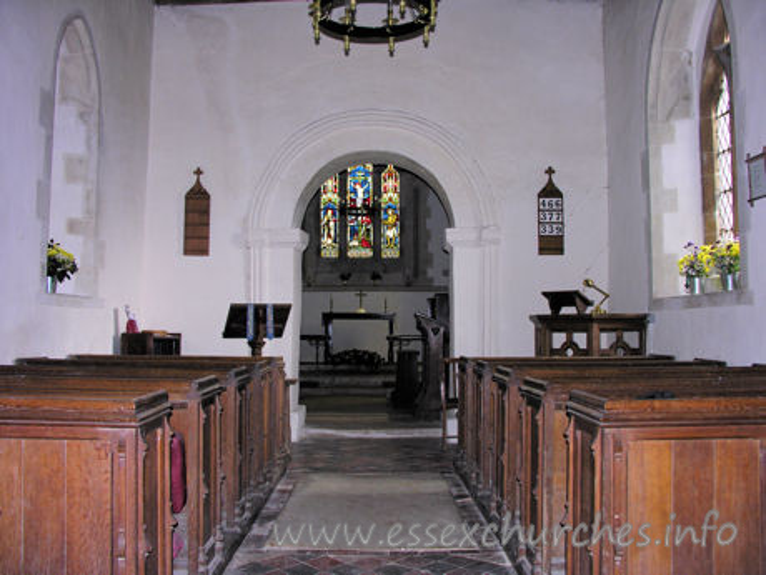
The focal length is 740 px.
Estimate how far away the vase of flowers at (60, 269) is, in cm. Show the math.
Opposite edges: (52, 238), (52, 293)
True size ≈ 41.0 cm
Size in pixels = 293 − 238 = 55 px
Distance from the camera = focal length × true size ÷ size in pixels = 740 × 41.0 ÷ 55 = 551.6 cm
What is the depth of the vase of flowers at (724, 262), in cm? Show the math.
Opposite edges: (726, 240), (727, 291)
True size ≈ 34.9 cm
Size in pixels = √((727 − 726)² + (291 − 240)²) = 51 px
Distance from the camera = focal length × true size ÷ size in pixels = 740 × 34.9 ÷ 51 = 506.4 cm
